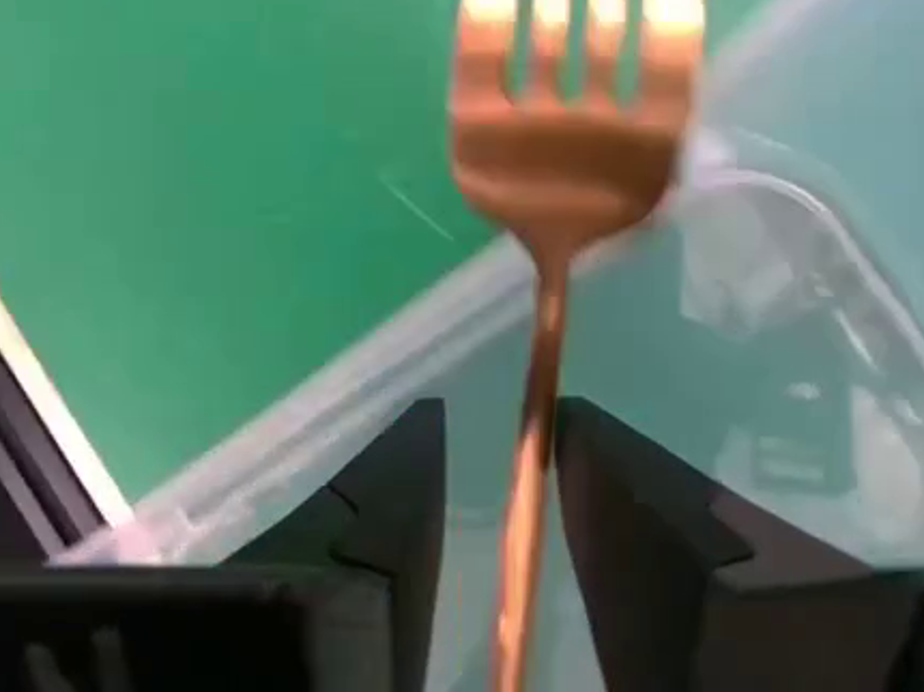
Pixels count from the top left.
To bring the fingertips to the gold fork at (557, 157), the gripper must move 0.7 cm to the right, 4.0 cm up and 0.7 cm forward.
